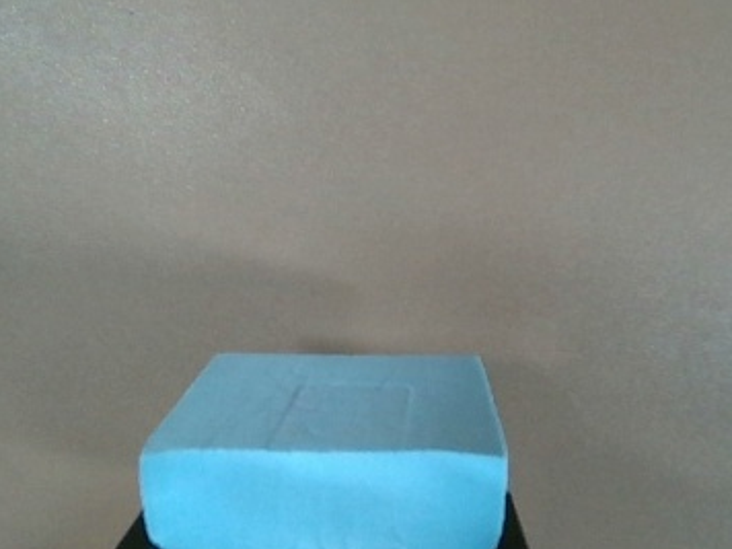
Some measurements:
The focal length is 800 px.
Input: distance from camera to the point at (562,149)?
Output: Roughly 23.3 centimetres from the viewpoint.
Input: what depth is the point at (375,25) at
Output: 23.0 centimetres or so.
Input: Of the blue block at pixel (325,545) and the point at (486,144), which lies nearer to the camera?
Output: The blue block at pixel (325,545), by the look of it.
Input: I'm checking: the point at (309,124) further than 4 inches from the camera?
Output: yes
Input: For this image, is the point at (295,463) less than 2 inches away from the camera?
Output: no
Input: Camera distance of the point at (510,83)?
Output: Depth: 23.1 centimetres.
